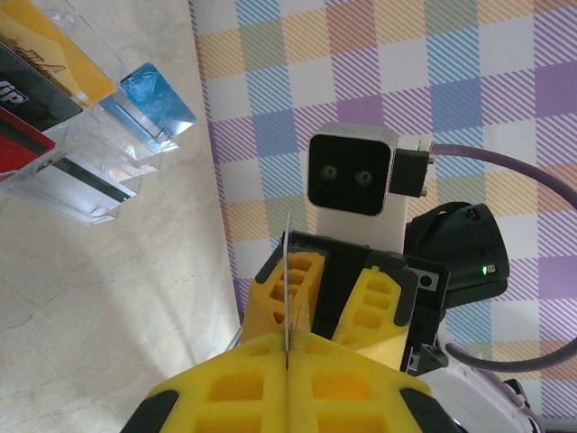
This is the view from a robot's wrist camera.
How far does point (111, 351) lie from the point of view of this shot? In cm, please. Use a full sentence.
In camera coordinates, point (111, 351) has a depth of 38.1 centimetres.

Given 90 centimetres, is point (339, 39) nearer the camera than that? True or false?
True.

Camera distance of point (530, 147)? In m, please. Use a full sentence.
Point (530, 147) appears at a camera distance of 0.651 metres.

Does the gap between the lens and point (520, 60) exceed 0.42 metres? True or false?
True.

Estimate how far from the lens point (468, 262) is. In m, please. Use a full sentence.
From the viewpoint of this photo, point (468, 262) is 0.240 metres away.

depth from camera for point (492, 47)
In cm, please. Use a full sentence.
Point (492, 47) has a depth from the camera of 63.0 centimetres.

